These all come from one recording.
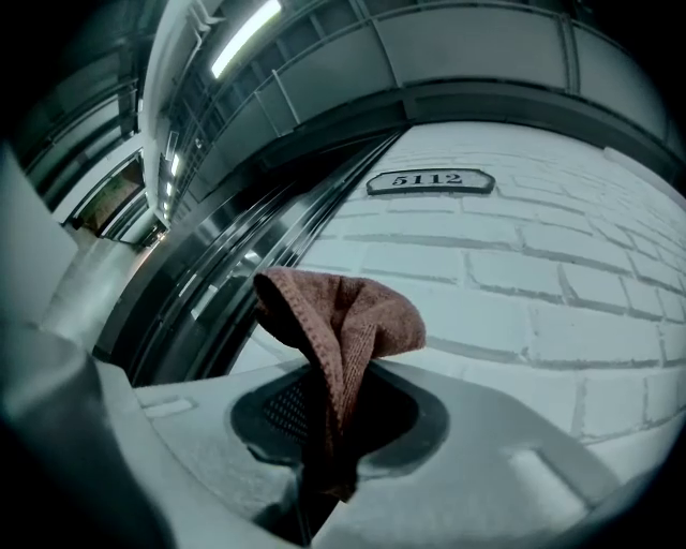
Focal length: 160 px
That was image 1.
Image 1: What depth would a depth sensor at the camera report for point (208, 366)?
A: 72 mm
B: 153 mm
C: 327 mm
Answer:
B
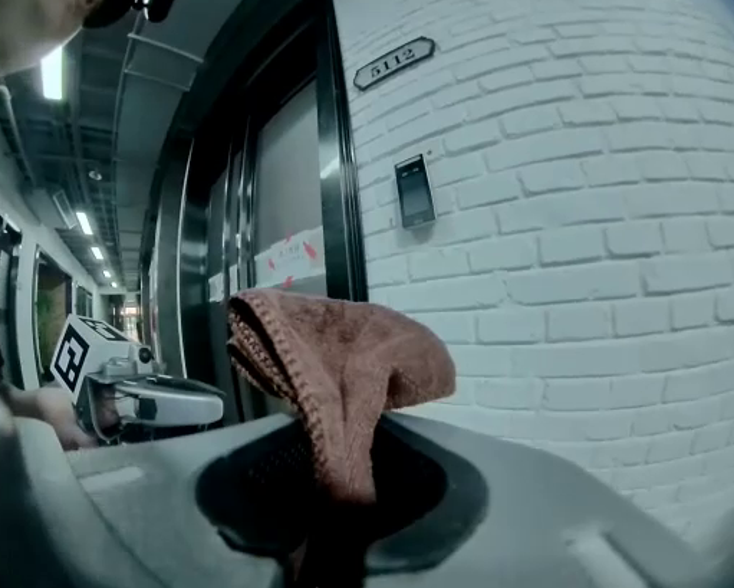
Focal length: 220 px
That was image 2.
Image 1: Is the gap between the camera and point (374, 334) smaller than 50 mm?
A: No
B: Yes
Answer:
A
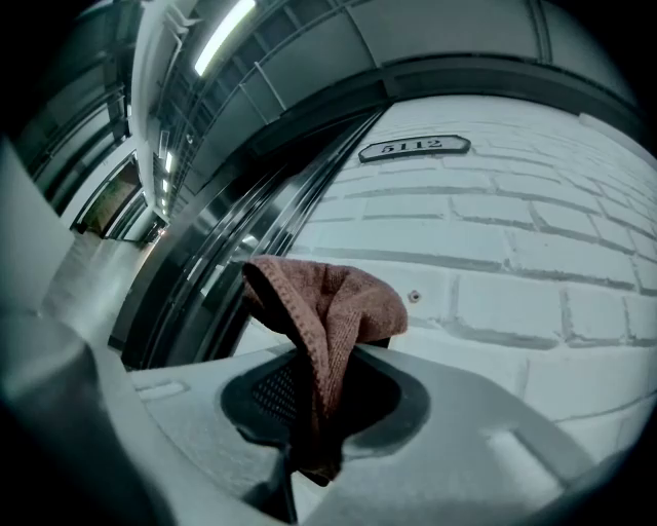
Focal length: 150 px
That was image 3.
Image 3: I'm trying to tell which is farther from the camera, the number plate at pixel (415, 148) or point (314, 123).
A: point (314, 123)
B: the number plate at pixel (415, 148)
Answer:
A
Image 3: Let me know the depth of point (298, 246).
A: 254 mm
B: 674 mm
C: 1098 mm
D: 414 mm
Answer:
A
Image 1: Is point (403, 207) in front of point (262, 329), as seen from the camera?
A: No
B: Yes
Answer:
A
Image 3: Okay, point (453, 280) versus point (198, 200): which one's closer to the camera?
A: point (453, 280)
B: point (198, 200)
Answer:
A
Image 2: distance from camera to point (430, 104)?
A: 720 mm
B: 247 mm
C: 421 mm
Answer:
C
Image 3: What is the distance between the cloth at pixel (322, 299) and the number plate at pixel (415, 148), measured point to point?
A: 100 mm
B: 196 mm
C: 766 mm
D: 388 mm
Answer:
D
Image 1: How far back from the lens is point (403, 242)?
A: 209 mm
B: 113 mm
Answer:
A
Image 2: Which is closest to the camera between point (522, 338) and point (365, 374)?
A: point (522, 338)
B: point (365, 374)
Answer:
B
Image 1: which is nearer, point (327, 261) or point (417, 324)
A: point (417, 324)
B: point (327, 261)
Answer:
A
